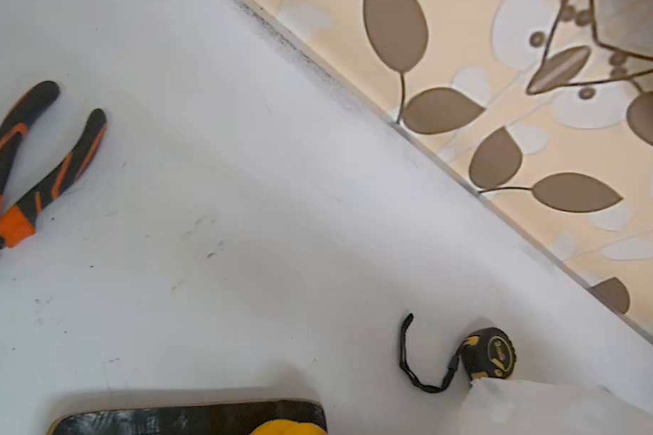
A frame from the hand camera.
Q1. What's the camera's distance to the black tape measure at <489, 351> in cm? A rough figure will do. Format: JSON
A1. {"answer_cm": 53}

